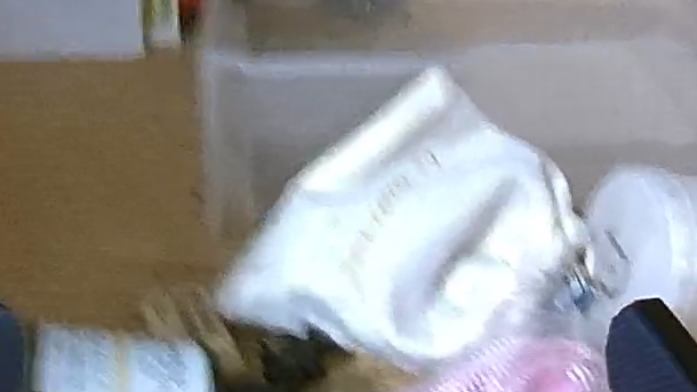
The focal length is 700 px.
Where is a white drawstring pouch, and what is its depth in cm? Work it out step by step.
Pixel: (433, 236)
Opposite edges: (320, 333), (538, 151)
Size in pixels = √((538 - 320)² + (333 - 151)²) = 284 px
Actual size ≈ 8.6 cm
Distance = focal length × actual size / size in pixels = 700 × 8.6 / 284 = 21.2 cm
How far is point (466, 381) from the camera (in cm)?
17.4
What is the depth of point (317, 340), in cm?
20.6
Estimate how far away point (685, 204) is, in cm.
18.9
